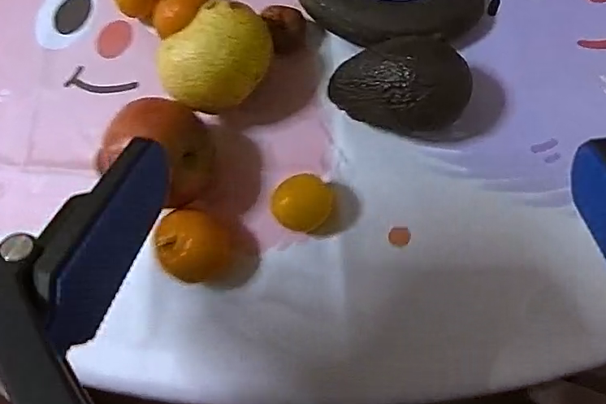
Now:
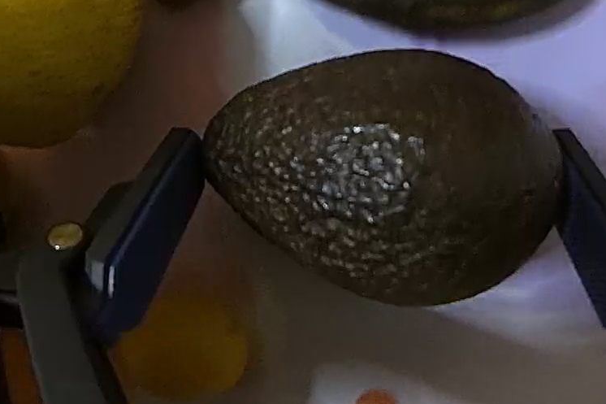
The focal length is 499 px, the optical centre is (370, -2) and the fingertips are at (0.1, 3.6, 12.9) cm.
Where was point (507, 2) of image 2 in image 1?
[438, 32]
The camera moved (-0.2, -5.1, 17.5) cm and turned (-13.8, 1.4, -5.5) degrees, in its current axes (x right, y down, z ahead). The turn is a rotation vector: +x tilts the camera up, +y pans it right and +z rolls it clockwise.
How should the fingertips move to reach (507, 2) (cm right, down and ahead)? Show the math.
In image 1: (438, 32)
Lens distortion: small
Corrected for the turn = (438, 32) rotated by (13.8, -1.4, 5.5) degrees = (428, -83)
Shift in y = -83 − 2 = -85 px
Pixels from centre = -83 − (-2) = -81 px
Depth = (focal length × move down − pixels from centre × move ahead) / shift = (499 × (-5.1) − (-81) × 17.5) / (-85) = (-2544.9 − (-1417.5)) / (-85) = -1127.4 / (-85) = 13.3 cm
Right of the camera = (x − centre x) × depth / focal length = (507 − 370) × 13.3 / 499 = 3.7 cm
Down from the camera = (y − centre y) × depth / focal length = (2 − (-2)) × 13.3 / 499 = 0.1 cm
From the fingertips = (right, down, depth) − fingertips = (3.7, 0.1, 13.3) − (0.1, 3.6, 12.9) = (3.6, -3.5, 0.4) cm
Between the fingers? no
